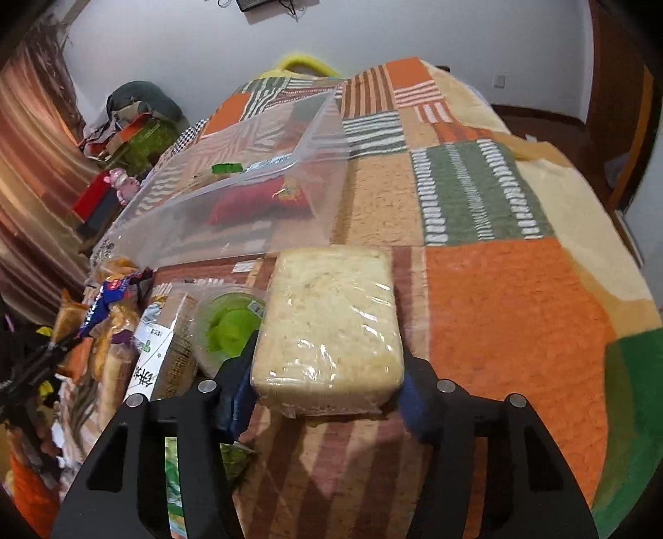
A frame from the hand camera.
> closest to cam between the green cup snack seen at (228, 328) and pixel (206, 182)? It may not be in the frame, in which case answer "null".
the green cup snack seen at (228, 328)
> Locate the wrapped pale rice-cake block with one point. It may not be in the frame, in which case answer "null".
(329, 324)
> How far into the scene is pixel (423, 336), counting from the camera?
around 11.5 cm
> I want to know how far pixel (435, 139) is from the camera.
around 21.1 cm
